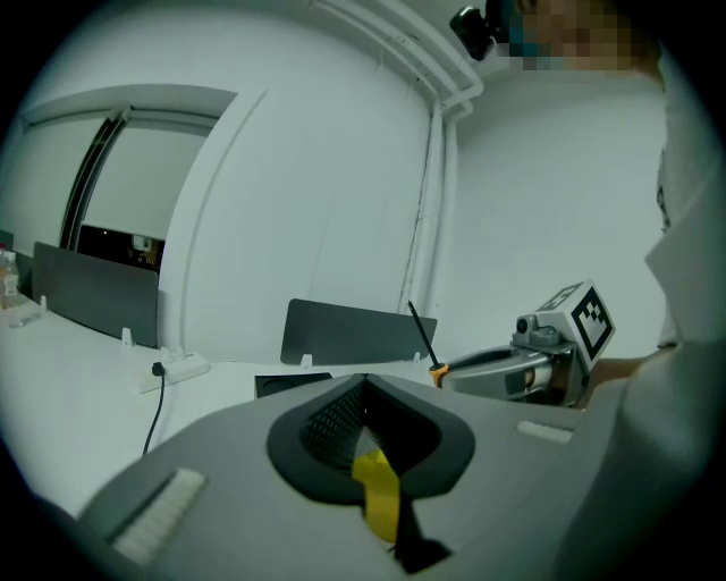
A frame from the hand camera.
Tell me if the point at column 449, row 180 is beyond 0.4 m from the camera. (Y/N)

Y

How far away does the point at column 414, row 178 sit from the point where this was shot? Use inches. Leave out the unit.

36.5

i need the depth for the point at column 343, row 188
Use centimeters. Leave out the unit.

70.1

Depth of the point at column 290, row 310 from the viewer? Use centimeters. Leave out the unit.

53.2

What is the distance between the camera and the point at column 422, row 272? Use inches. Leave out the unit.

34.8

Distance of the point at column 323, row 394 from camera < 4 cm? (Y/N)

N

